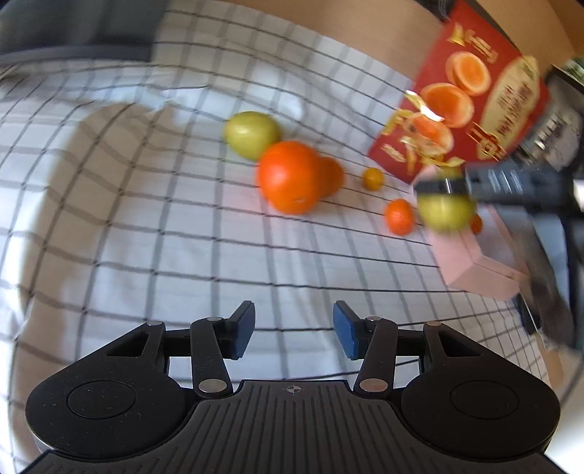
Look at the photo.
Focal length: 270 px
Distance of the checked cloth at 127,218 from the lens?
0.202 metres
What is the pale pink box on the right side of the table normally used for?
It is normally used for holding or displaying items.
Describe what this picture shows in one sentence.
Several orange, yellow and green fruits sit on a pale checked tablecloth near a pink box with a fruit picture, with black robot gripper parts at the bottom and right.
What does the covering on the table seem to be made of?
Woven fabric
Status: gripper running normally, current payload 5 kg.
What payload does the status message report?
The reported payload is 5 kg.
